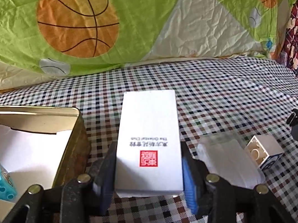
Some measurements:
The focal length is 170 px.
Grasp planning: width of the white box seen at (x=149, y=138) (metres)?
0.040 m
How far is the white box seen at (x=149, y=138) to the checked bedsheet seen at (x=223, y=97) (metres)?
0.232 m
